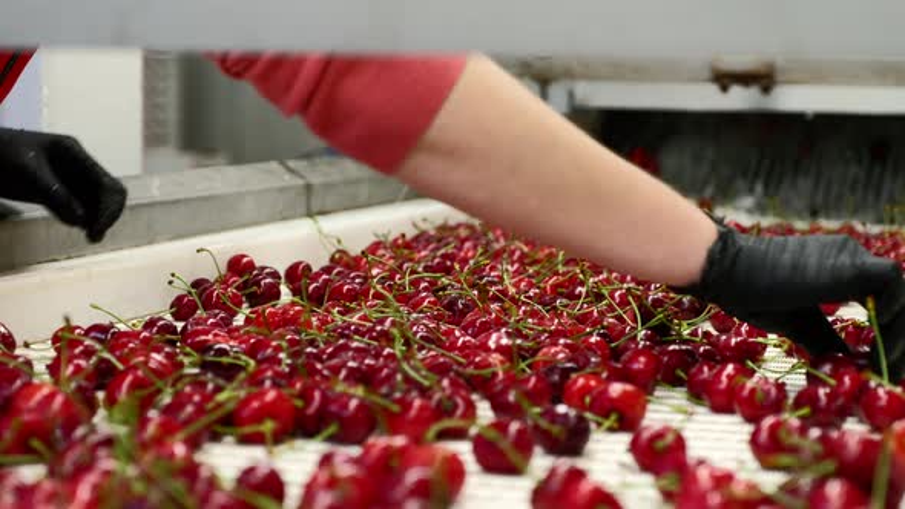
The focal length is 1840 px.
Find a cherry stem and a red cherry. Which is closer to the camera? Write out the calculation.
Cherry stem: pixel (878, 338), depth ≈ 86.5 cm
Red cherry: pixel (783, 443), depth ≈ 78.5 cm
Comparison: 78.5 < 86.5
Closer to the camera: red cherry
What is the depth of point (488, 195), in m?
0.816
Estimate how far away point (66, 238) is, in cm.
118.0
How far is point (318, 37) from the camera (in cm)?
74.0
